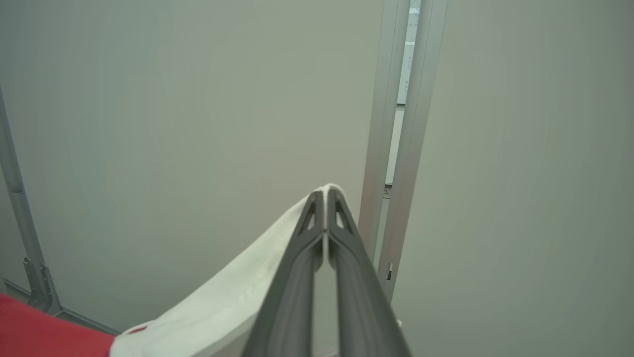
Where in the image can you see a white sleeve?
(223, 302)

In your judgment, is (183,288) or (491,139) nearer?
(491,139)

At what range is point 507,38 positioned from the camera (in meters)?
0.335

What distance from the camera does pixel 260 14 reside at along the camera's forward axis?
40.5 centimetres

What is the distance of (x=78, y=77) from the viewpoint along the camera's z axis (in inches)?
20.20

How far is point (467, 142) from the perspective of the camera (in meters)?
0.373

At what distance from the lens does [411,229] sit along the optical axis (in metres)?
0.420

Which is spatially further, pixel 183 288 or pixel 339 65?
pixel 183 288

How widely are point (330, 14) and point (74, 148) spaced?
0.649 metres

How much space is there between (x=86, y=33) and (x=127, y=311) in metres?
0.682

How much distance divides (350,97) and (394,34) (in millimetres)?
114

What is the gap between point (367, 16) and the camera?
14.64 inches

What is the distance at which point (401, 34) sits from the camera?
36.8 cm

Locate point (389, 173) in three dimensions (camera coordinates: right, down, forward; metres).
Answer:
(0.121, -0.008, 0.410)

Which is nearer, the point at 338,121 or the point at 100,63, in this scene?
the point at 338,121

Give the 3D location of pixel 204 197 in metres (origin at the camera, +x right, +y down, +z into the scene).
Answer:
(-0.230, 0.040, 0.502)

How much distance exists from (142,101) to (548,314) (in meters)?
0.846

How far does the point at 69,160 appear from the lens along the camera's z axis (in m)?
0.570
